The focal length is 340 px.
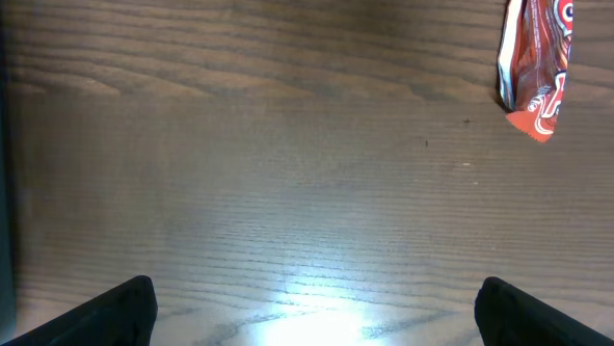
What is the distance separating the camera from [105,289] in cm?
28.7

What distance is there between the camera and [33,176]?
282 millimetres

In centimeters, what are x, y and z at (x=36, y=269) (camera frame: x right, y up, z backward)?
(-22.9, -8.2, -28.7)

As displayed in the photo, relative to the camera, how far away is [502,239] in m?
0.28

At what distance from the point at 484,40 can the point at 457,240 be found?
168mm

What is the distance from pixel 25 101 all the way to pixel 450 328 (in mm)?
404

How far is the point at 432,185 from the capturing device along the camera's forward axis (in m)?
0.28

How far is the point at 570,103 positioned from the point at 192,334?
37.6cm

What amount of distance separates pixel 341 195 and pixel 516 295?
205 mm

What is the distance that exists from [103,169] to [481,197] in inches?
12.49

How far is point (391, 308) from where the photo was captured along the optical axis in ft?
0.94

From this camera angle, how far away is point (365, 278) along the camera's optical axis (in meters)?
0.28

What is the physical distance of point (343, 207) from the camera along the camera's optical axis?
11.10 inches

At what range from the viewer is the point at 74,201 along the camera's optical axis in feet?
0.93

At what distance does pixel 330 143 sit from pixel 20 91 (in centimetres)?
25.7

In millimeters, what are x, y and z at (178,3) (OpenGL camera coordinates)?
(-104, 136, -273)

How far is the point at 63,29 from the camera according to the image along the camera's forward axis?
275 mm

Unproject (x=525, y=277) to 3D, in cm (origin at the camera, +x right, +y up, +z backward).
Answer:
(18.9, -9.1, -28.4)
